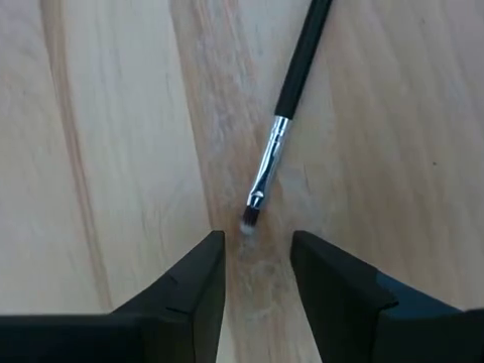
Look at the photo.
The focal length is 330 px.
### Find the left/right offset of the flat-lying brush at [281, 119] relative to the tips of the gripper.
Right: 0.7 cm.

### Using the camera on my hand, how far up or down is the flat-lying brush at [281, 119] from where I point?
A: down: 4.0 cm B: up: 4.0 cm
B: up: 4.0 cm

